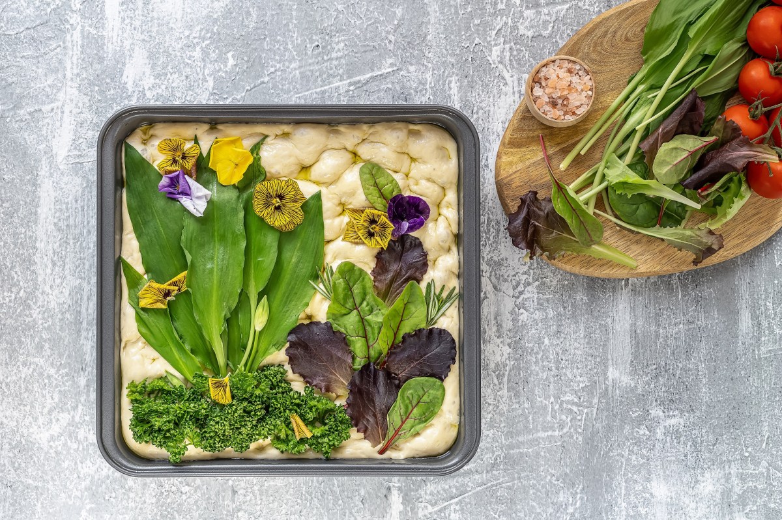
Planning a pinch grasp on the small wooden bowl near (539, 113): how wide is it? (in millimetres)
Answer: approximately 50 millimetres
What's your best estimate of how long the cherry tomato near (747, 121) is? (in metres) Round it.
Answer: approximately 0.03 metres
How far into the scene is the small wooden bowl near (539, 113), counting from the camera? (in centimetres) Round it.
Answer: approximately 55 centimetres
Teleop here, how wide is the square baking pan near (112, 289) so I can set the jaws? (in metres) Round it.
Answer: approximately 0.25 metres
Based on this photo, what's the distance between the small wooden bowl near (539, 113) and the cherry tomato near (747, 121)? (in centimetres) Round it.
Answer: approximately 14 centimetres
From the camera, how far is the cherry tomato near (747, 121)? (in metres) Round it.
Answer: approximately 0.54 metres
